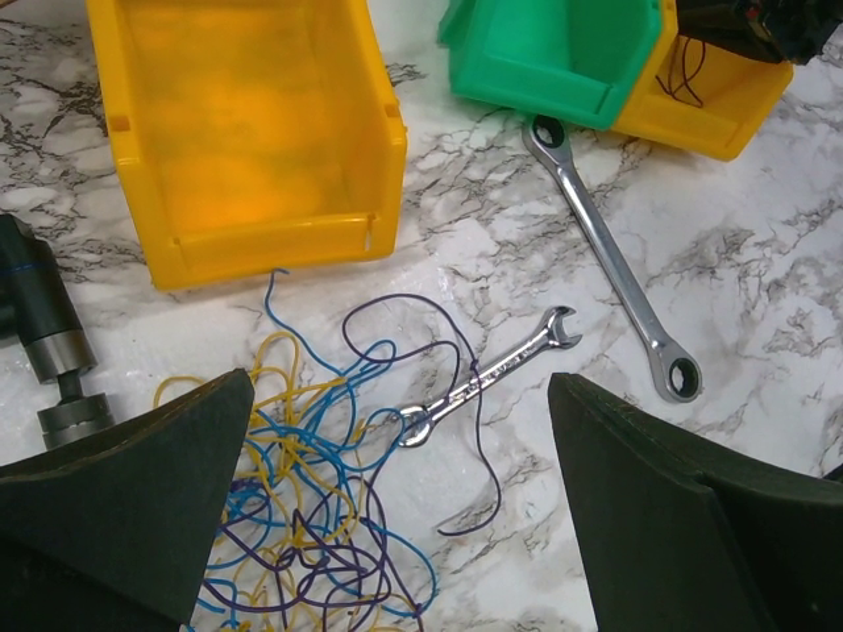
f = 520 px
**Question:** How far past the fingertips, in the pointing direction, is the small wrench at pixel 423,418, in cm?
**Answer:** 6.8

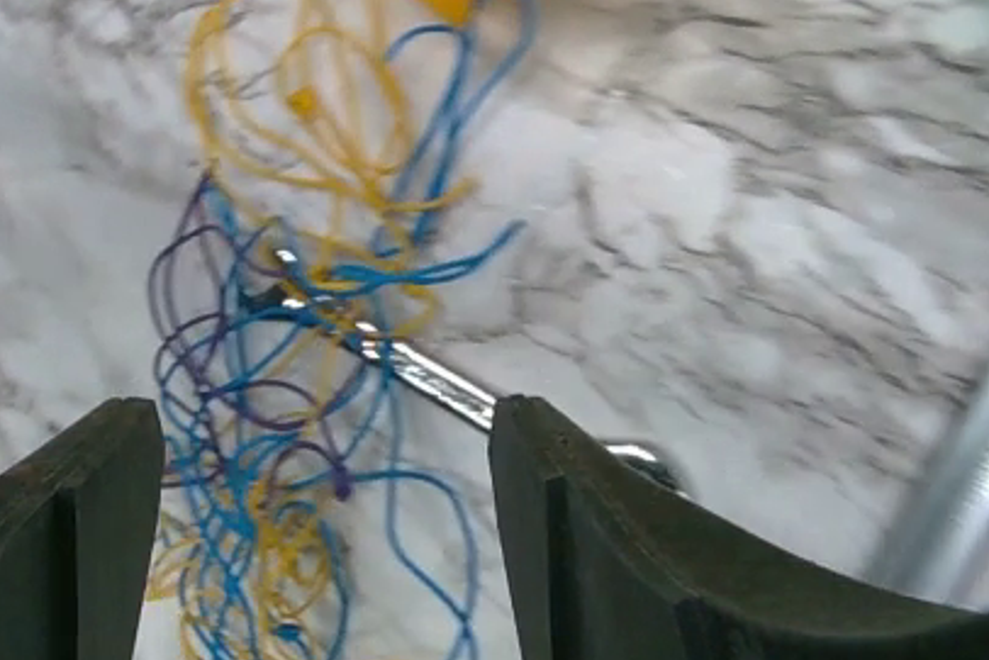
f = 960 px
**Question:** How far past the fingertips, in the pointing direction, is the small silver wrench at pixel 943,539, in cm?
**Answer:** 1.3

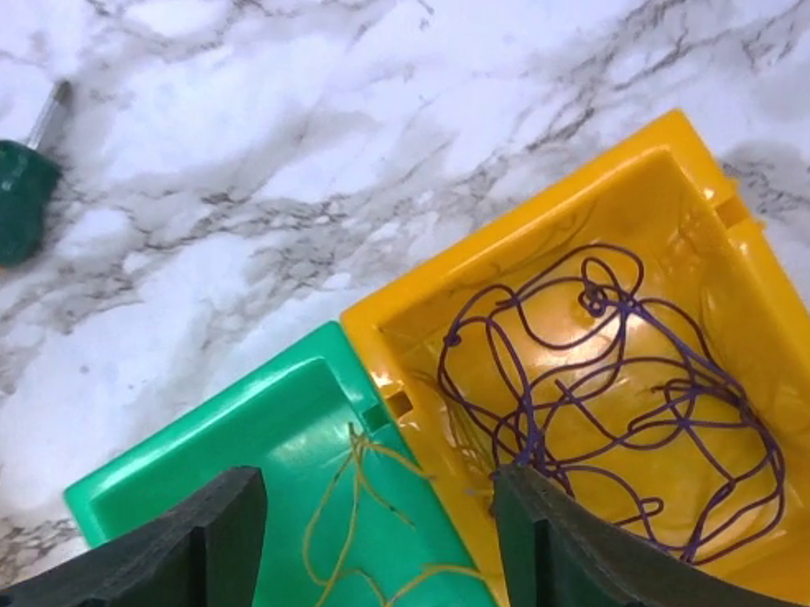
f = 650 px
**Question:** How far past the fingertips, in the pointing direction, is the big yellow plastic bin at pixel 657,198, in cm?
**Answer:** 10.5

